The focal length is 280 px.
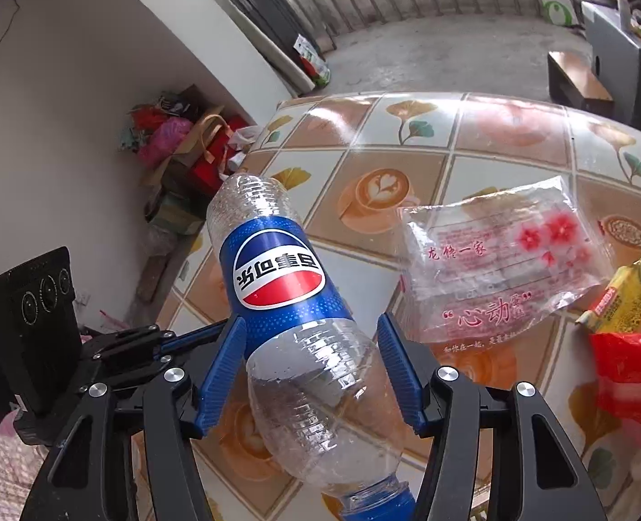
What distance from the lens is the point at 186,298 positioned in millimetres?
270

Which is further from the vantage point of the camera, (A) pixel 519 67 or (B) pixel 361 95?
(A) pixel 519 67

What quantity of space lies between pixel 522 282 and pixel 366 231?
0.115 meters

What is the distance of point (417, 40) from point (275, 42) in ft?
2.698

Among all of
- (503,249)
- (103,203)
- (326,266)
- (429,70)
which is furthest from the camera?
(103,203)

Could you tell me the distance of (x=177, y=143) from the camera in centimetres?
97.5

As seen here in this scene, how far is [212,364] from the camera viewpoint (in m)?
0.083

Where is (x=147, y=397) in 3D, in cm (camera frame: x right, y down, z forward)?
(-4.9, 3.9, 6.1)

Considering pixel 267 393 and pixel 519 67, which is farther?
pixel 519 67

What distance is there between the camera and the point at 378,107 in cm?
26.1

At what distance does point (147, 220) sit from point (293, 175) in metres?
1.174

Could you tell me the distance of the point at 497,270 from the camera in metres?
0.141

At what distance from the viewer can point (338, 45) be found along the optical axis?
1.565 meters

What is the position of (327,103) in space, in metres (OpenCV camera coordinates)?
(0.010, -0.201, 0.315)

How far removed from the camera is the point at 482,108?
192mm

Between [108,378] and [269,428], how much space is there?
9.8cm

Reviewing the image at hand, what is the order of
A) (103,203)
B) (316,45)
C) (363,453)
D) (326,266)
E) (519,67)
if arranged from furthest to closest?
(316,45)
(103,203)
(519,67)
(326,266)
(363,453)

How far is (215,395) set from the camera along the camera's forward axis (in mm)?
77

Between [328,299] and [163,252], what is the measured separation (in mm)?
1384

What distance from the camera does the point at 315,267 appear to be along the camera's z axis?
14.1 centimetres

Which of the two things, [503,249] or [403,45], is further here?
[403,45]

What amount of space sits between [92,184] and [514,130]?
63.44 inches

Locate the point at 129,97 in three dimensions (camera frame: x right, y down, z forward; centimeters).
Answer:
(-99.0, -83.9, 100.0)
